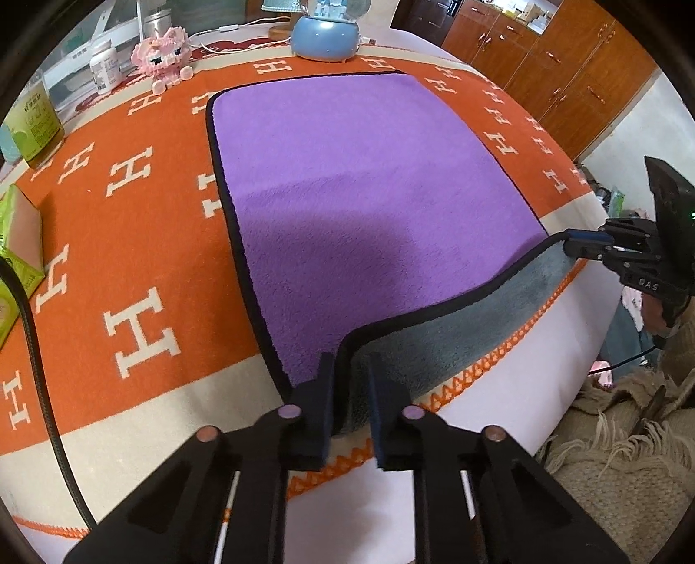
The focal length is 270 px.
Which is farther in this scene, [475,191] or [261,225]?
[475,191]

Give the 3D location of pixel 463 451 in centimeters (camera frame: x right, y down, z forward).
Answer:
(3.5, 4.7, 6.4)

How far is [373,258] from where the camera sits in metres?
0.165

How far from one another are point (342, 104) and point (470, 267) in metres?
0.203

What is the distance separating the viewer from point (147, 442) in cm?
10.1

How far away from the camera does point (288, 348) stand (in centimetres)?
13.5

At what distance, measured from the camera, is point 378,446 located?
0.069 m

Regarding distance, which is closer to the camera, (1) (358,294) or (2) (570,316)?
(1) (358,294)

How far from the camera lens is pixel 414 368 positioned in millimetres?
135

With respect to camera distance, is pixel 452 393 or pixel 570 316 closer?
pixel 452 393

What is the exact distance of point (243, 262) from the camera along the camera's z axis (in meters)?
0.148

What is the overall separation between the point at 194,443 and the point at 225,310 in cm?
8.9

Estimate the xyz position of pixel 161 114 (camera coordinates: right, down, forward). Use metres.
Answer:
(-0.199, -0.195, 0.187)

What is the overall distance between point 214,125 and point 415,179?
18.3 cm

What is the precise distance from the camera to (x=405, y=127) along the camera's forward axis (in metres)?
0.228

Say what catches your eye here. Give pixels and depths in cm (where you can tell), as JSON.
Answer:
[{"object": "grey underside", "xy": [434, 342], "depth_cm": 14.2}, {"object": "fringed rug", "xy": [621, 438]}, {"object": "purple towel", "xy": [365, 191], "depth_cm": 18.3}, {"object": "orange blanket", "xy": [130, 242], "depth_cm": 13.8}]

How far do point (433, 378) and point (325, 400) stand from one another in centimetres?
7.6

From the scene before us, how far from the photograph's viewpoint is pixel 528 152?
304 millimetres
